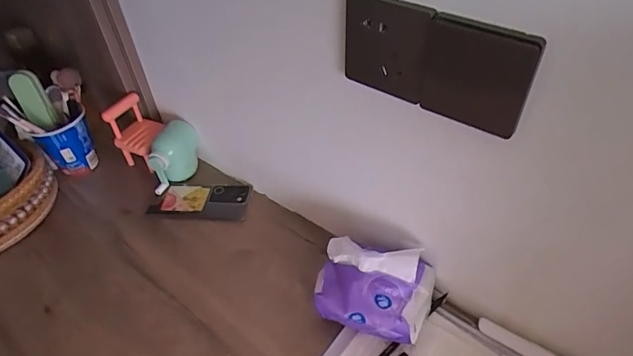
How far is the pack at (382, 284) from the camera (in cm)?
53.8
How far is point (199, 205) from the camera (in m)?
0.71
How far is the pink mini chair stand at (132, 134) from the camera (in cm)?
75.7
